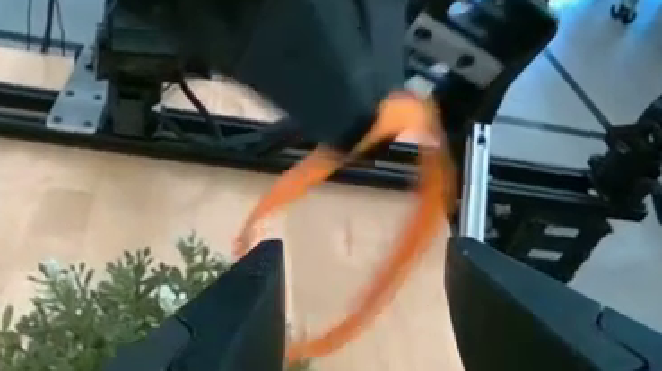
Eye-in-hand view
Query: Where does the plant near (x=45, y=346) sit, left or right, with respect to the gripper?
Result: left
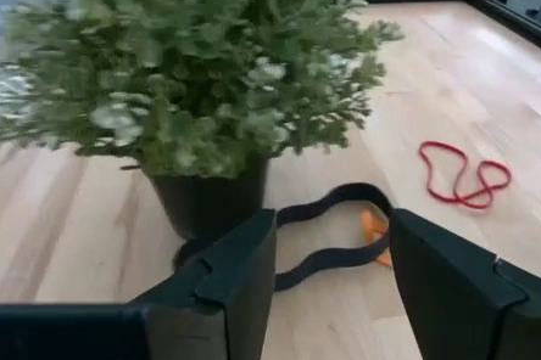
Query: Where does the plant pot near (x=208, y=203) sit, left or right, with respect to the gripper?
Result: left
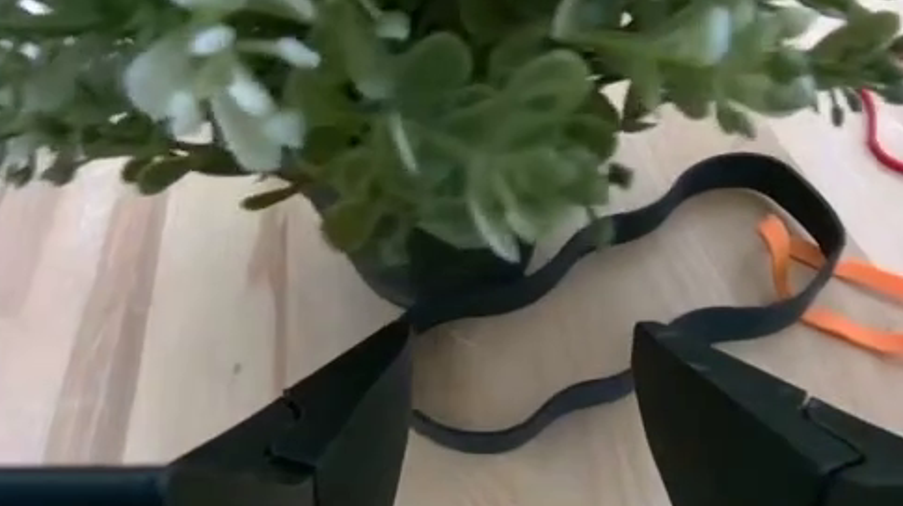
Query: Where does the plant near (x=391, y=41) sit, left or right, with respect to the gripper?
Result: left
